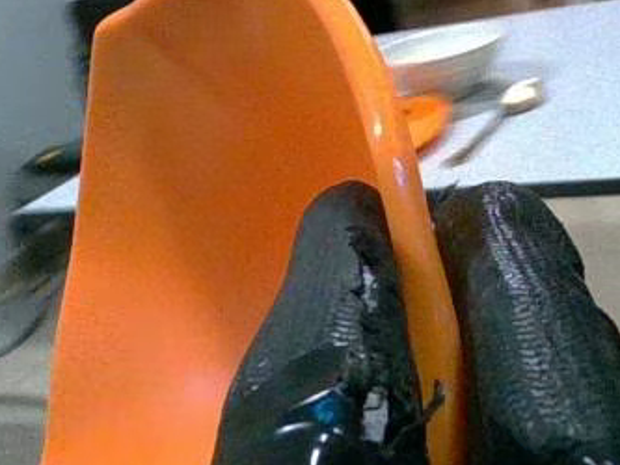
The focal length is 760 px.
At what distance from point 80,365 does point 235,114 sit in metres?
0.08

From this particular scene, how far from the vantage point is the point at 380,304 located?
0.223ft

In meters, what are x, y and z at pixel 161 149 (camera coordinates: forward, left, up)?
(0.180, 0.035, 0.019)

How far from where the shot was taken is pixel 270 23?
126 millimetres

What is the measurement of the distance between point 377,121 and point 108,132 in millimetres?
113

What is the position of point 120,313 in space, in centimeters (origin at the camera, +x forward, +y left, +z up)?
(19.3, 4.6, -1.9)

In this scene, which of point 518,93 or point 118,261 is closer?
point 118,261

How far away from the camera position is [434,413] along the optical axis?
0.07 m

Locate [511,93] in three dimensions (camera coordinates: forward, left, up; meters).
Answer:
(0.742, -0.200, 0.138)

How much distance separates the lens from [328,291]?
0.07 m

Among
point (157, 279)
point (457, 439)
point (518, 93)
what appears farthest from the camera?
point (518, 93)

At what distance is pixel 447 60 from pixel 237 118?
61.2 centimetres

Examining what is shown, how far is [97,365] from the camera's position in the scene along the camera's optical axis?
193mm

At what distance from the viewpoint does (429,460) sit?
0.214ft

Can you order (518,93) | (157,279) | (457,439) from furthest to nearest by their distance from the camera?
1. (518,93)
2. (157,279)
3. (457,439)

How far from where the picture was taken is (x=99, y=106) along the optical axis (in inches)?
7.15

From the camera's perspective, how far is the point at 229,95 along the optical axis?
0.16 metres

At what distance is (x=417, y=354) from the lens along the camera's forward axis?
73 millimetres

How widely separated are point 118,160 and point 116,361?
4.9 centimetres

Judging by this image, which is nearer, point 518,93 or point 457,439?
point 457,439

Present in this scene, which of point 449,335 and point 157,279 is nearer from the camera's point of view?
point 449,335

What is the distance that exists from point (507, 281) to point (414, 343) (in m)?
0.01
